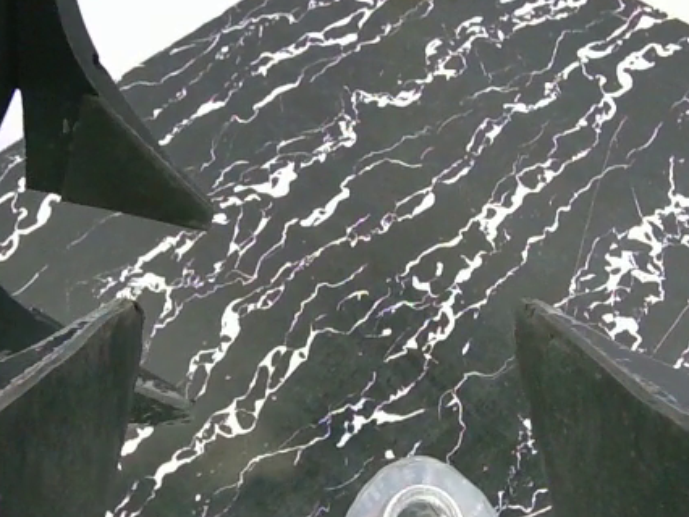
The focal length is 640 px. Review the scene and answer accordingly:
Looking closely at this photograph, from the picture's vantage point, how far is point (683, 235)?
1.639 feet

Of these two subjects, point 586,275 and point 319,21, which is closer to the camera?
point 586,275

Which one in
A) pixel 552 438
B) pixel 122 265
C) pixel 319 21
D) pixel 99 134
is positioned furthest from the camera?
pixel 319 21

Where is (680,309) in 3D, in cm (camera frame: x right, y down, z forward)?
(24.7, 3.7, 46.8)

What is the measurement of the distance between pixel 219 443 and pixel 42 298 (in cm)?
20.6

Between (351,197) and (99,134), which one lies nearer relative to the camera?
(99,134)

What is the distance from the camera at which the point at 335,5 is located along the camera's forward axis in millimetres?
686

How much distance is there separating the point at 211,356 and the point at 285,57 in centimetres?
33.0

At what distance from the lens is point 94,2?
0.63m

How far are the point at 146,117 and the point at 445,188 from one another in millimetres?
307

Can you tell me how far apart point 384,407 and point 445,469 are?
16.7cm

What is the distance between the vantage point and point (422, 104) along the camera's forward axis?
59.7 centimetres

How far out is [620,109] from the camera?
571 millimetres

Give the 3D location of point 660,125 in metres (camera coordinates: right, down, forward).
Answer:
(0.281, -0.119, 0.558)

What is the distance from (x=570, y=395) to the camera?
11.4 centimetres

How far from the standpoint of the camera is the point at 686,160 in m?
0.54

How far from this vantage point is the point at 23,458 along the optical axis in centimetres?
9.1

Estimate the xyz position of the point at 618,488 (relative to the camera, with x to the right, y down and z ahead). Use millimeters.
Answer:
(41, 34, 96)

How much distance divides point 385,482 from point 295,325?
0.752 feet

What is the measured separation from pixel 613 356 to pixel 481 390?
14.07 inches

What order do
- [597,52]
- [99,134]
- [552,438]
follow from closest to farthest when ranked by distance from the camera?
[552,438], [99,134], [597,52]

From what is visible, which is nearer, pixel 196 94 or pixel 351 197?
pixel 351 197

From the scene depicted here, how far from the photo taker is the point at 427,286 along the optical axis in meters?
0.50
